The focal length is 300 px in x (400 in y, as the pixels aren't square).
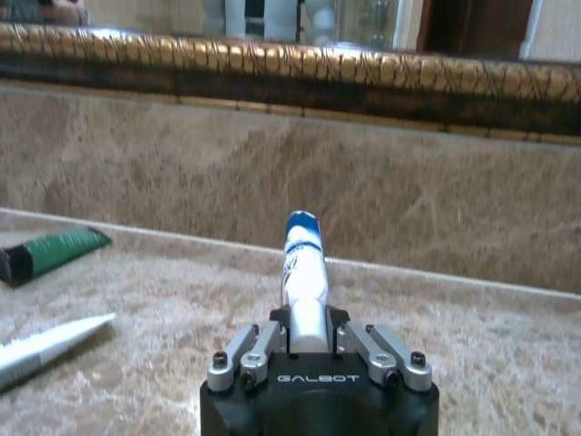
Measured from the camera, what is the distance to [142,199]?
37.6 centimetres

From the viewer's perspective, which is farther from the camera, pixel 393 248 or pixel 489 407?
pixel 393 248

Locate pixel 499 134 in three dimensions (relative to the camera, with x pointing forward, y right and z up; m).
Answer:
(0.309, 0.216, 0.070)

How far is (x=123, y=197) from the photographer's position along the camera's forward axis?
0.379m

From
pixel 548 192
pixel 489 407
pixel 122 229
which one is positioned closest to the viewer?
pixel 489 407

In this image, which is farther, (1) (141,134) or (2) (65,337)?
(1) (141,134)

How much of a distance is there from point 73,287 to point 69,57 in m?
0.202

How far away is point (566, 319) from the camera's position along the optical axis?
295 mm

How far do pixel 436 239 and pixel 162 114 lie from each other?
1.104 feet

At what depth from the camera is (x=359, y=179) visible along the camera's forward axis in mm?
336

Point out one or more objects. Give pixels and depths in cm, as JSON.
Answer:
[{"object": "white tube", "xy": [303, 272], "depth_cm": 23.4}]

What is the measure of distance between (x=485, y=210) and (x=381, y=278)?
0.416 feet

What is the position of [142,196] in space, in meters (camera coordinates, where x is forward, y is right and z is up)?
(0.375, -0.191, 0.026)

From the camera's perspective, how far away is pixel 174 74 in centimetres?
33.0

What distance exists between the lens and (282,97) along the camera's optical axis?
1.067ft

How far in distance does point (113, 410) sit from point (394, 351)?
169 millimetres

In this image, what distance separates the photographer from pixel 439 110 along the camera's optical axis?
1.010 ft

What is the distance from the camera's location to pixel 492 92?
29.1 centimetres
